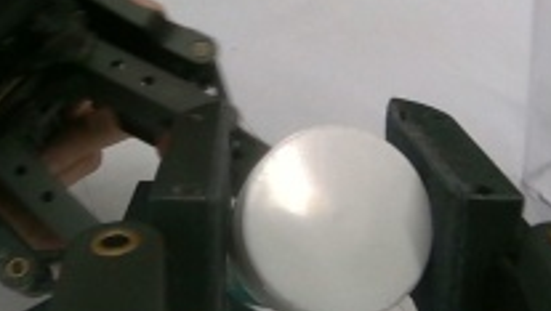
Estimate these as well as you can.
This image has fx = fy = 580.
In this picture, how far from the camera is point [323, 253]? 0.081 metres.
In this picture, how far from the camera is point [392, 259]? 0.082 metres.
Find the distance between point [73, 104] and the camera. 0.190 metres.
